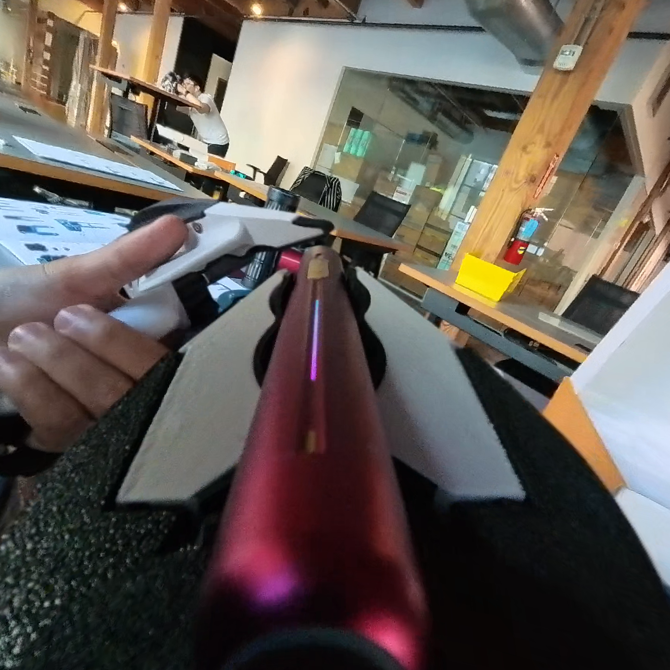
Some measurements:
Check whether pixel (415,549) lies at a greater depth than pixel (547,291). Yes or no?
No.
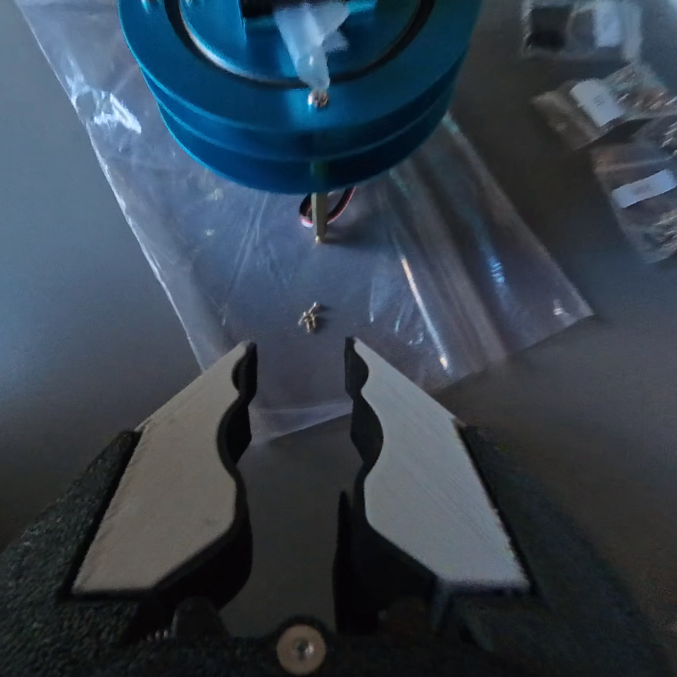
Check whether pixel (67,572) lies at a greater depth than pixel (44,225). Yes or no?
No.
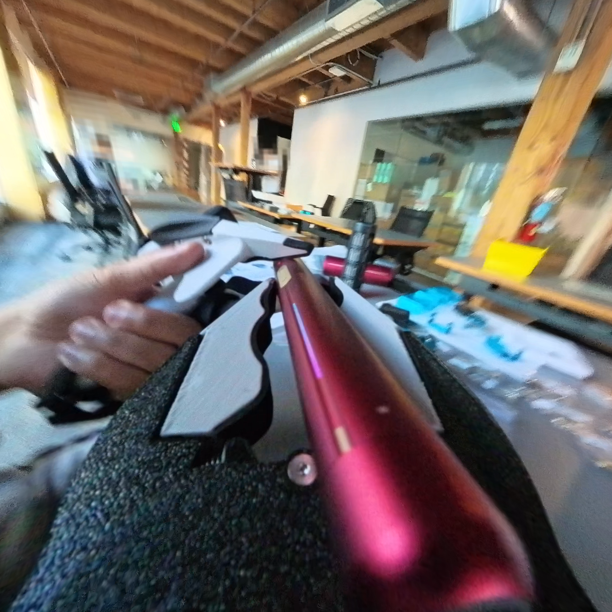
Check whether pixel (426,112) lies at a greater depth than pixel (586,484). Yes or no?
Yes.
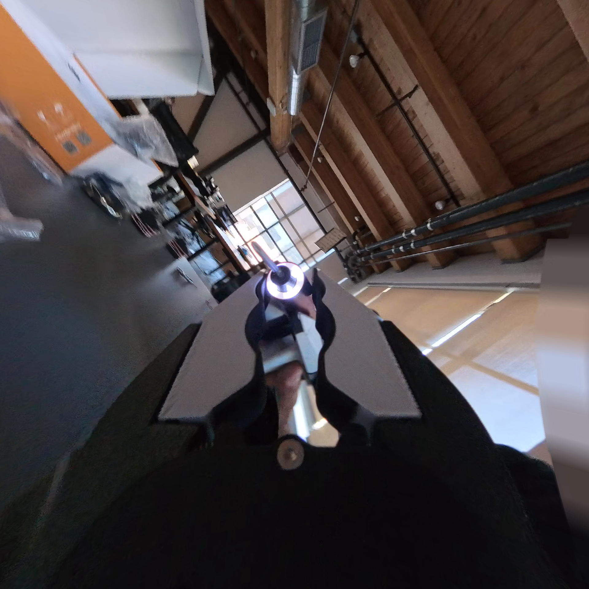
Check whether pixel (197,242) lies at a greater depth than pixel (543,65). Yes or no?
Yes.
